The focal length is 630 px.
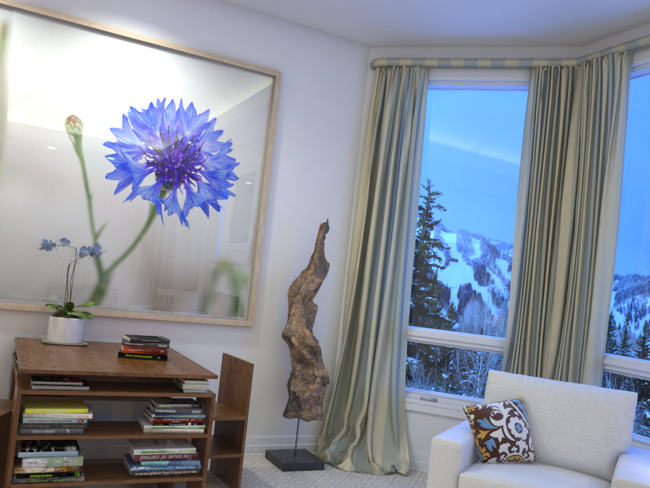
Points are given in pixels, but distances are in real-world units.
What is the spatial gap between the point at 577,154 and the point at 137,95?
2.37 metres

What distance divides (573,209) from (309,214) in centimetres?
147

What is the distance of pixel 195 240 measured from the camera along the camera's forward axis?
11.3 feet

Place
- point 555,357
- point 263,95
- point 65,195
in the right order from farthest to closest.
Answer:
point 263,95
point 555,357
point 65,195

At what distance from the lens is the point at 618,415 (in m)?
2.66

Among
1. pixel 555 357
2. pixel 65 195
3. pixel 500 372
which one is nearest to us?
pixel 500 372

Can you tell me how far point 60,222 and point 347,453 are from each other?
1981mm

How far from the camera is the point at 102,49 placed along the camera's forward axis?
10.6ft

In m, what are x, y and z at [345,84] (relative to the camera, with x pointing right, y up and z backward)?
(0.12, 0.96, -3.89)

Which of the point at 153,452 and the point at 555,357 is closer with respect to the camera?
the point at 153,452

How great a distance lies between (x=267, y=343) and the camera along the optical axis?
3.65 meters

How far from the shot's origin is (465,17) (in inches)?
135

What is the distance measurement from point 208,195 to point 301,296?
75 cm

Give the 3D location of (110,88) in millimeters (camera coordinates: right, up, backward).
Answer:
(-1093, 790, -3255)

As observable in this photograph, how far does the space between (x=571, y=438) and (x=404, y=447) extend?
1.17 metres

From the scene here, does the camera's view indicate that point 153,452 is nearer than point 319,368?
Yes

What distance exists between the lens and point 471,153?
382cm

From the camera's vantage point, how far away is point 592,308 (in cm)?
323

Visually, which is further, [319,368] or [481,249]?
[481,249]

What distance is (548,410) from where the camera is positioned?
2.76 metres

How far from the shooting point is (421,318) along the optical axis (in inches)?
150

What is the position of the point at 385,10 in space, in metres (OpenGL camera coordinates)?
(0.32, 1.24, -3.44)

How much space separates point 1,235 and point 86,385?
1071 millimetres
